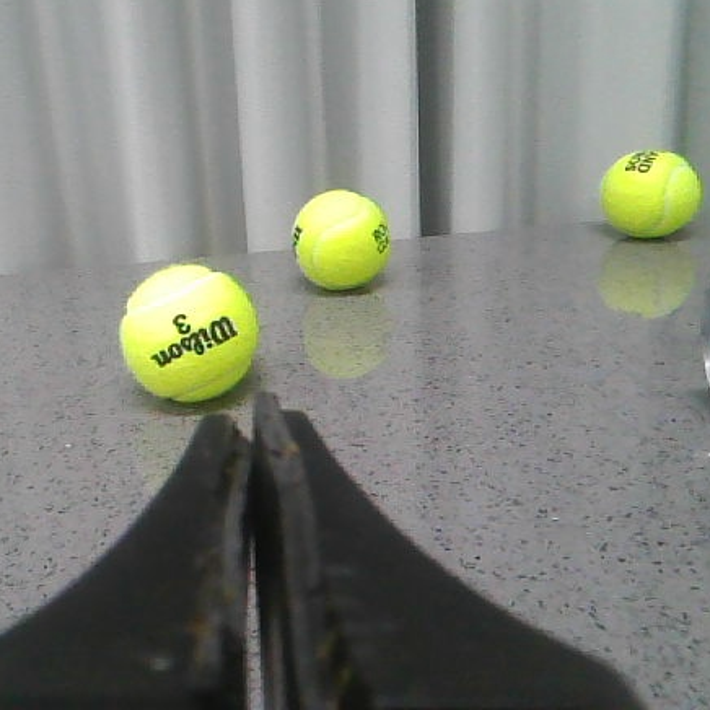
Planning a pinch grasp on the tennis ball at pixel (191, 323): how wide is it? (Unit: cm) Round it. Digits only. 6
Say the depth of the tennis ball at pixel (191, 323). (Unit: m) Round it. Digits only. 0.36
